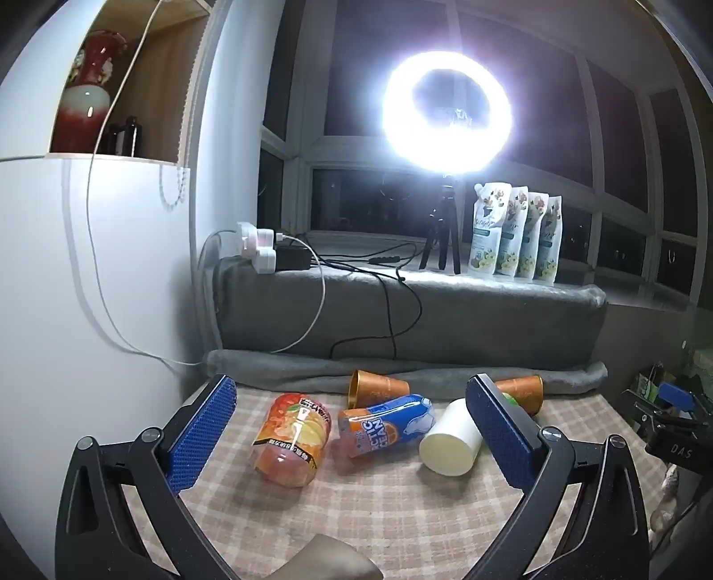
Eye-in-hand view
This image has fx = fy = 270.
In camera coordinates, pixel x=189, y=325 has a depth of 46.9cm.
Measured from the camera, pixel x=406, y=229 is 119.1cm away.
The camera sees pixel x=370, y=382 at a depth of 38.5cm.
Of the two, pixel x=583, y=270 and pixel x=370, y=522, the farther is pixel x=583, y=270.
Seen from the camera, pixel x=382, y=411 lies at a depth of 32.6cm.
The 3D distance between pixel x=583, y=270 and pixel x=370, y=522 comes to 157.5cm.
